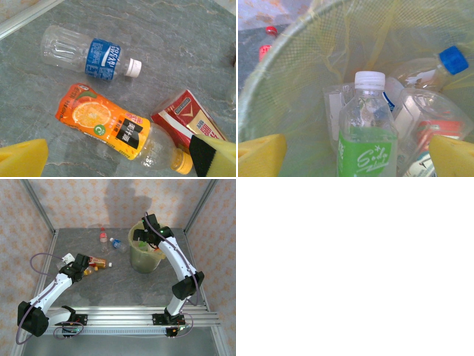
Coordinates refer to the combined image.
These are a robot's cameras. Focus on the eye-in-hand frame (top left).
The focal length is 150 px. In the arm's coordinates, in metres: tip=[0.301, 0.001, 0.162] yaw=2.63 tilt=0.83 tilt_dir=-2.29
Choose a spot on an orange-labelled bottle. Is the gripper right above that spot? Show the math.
Orange-labelled bottle: pixel (110, 127)
Spot straight below the gripper: (100, 142)
Offset right in the image ≈ 0.011 m
Offset up in the image ≈ 0.019 m
Image right, in the arm's axes = (cos(yaw), sin(yaw)) = (cos(2.63), sin(2.63)) = (-0.872, 0.490)
Image up, in the arm's axes = (-sin(yaw), cos(yaw)) = (-0.490, -0.872)
Move = offset right × image right + offset up × image up = 0.011 × (-0.872, 0.490) + 0.019 × (-0.490, -0.872) = (-0.019, -0.011) m
New position = tip + move = (0.301, 0.001) + (-0.019, -0.011) = (0.282, -0.010) m
Length of the move = √((-0.019)² + (-0.011)²) = 0.022 m
Lined up (within 0.02 m)? 0.022 ≥ 0.02, so no
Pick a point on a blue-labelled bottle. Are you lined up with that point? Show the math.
Blue-labelled bottle: pixel (88, 59)
Spot straight below the gripper: (100, 142)
Offset right in the image ≈ -0.024 m
Offset up in the image ≈ 0.120 m
Image right, in the arm's axes = (cos(yaw), sin(yaw)) = (cos(2.63), sin(2.63)) = (-0.872, 0.490)
Image up, in the arm's axes = (-sin(yaw), cos(yaw)) = (-0.490, -0.872)
Move = offset right × image right + offset up × image up = -0.024 × (-0.872, 0.490) + 0.120 × (-0.490, -0.872) = (-0.038, -0.116) m
New position = tip + move = (0.301, 0.001) + (-0.038, -0.116) = (0.263, -0.115) m
Length of the move = √((-0.038)² + (-0.116)²) = 0.122 m
Lined up (within 0.02 m)? 0.122 ≥ 0.02, so no
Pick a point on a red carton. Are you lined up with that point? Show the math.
Red carton: pixel (184, 114)
Spot straight below the gripper: (100, 142)
Offset right in the image ≈ 0.116 m
Offset up in the image ≈ 0.038 m
Image right, in the arm's axes = (cos(yaw), sin(yaw)) = (cos(2.63), sin(2.63)) = (-0.872, 0.490)
Image up, in the arm's axes = (-sin(yaw), cos(yaw)) = (-0.490, -0.872)
Move = offset right × image right + offset up × image up = 0.116 × (-0.872, 0.490) + 0.038 × (-0.490, -0.872) = (-0.120, 0.024) m
New position = tip + move = (0.301, 0.001) + (-0.120, 0.024) = (0.181, 0.025) m
Length of the move = √((-0.120)² + 0.024²) = 0.122 m
Lined up (within 0.02 m)? 0.122 ≥ 0.02, so no
